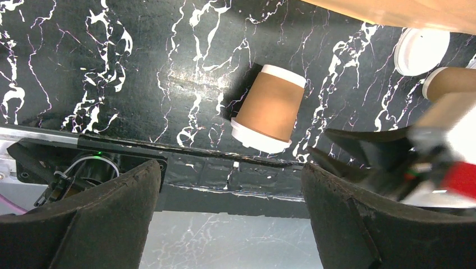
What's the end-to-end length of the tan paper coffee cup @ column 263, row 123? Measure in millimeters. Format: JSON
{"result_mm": 109}
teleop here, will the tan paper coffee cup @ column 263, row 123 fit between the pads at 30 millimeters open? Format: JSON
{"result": false}
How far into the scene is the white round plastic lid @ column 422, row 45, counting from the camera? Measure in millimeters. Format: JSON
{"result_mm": 376}
